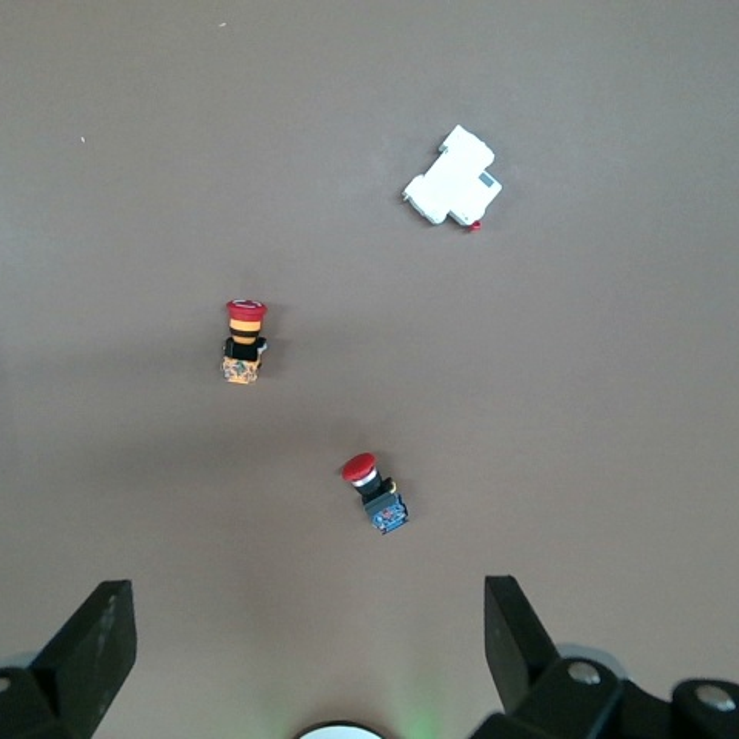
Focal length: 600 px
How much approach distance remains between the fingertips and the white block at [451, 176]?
0.385 m
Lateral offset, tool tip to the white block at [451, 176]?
right by 0.106 m
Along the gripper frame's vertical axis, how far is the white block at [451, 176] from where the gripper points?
up by 0.189 m
